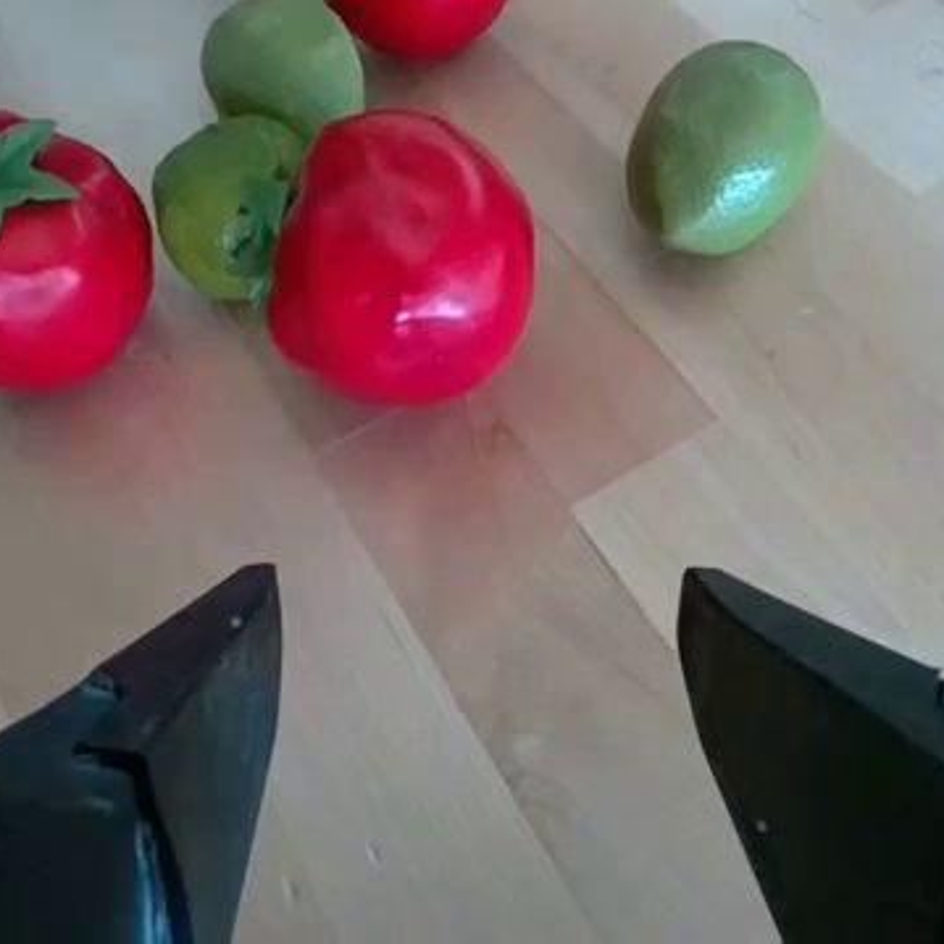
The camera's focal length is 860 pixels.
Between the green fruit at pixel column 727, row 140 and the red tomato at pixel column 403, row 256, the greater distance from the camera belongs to the green fruit.
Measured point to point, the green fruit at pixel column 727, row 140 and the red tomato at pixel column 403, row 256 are 3.8 inches apart.
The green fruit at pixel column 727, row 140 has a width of 2.3 inches.
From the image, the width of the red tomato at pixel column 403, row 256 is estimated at 2.3 inches.
